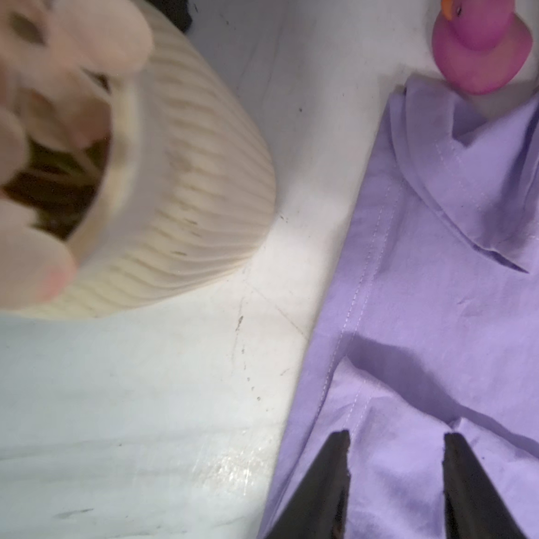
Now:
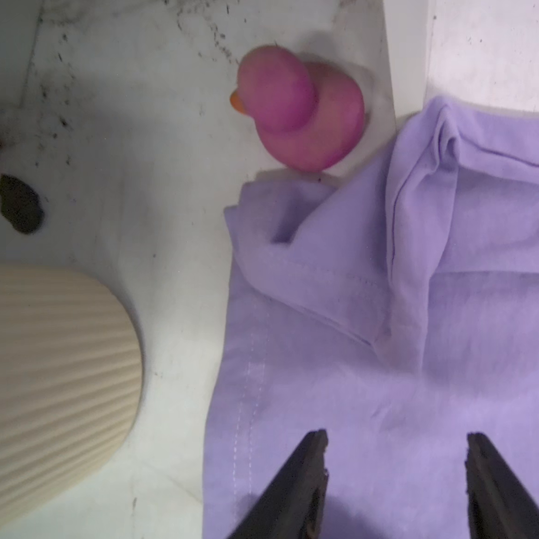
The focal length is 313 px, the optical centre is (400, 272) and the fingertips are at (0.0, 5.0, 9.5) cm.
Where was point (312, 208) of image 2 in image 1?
[479, 124]
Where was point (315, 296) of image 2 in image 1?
[453, 196]
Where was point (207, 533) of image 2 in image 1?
[309, 357]
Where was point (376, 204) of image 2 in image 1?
[522, 143]
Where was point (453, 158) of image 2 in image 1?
out of view
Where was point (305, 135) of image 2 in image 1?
[480, 59]
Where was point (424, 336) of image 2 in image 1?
[537, 253]
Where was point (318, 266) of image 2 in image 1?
[472, 173]
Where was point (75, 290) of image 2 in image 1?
[247, 115]
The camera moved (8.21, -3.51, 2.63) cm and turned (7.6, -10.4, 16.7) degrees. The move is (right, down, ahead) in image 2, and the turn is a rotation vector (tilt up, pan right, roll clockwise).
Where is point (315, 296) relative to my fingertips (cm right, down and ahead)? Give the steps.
Match in image 1: (453, 196)
Lens distortion: small
Corrected for the turn = (453, 196) rotated by (-7.6, 10.4, -16.7) degrees = (492, 216)
Parallax in x = 492 − 315 = 177 px
Pixels from centre = 492 − 400 = 92 px
Depth = (focal length × move right − pixels from centre × move ahead) ÷ parallax = (313 × 8.21 − 92 × 2.63) ÷ 177 = (2569.73 − 241.96) ÷ 177 = 2327.77 ÷ 177 = 13.2 cm
Right of the camera = (x − centre x) × depth ÷ focal length = (315 − 400) × 13.2 ÷ 313 = -3.6 cm
Down from the camera = (y − centre y) × depth ÷ focal length = (296 − 272) × 13.2 ÷ 313 = 1.0 cm
From the fingertips = (right, down, depth) − fingertips = (-3.6, 1.0, 13.2) − (0.0, 5.0, 9.5) = (-3.6, -4.0, 3.7) cm
If I closed now, would that point be between the fingertips? no
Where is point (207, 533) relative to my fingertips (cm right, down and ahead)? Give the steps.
Match in image 1: (309, 357)
Lens distortion: small
Corrected for the turn = (309, 357) rotated by (-7.6, 10.4, -16.7) degrees = (399, 415)
Parallax in x = 399 − 207 = 192 px
Pixels from centre = 399 − 400 = -1 px
Depth = (focal length × move right − pixels from centre × move ahead) ÷ parallax = (313 × 8.21 − (-1) × 2.63) ÷ 192 = (2569.73 − (-2.63)) ÷ 192 = 2572.36 ÷ 192 = 13.4 cm
Right of the camera ≈ -8.3 cm
Down from the camera ≈ 10.5 cm
From the fingertips = (right, down, depth) − fingertips = (-8.3, 10.5, 13.4) − (0.0, 5.0, 9.5) = (-8.3, 5.5, 3.9) cm
If I closed now, would that point be between the fingertips? no
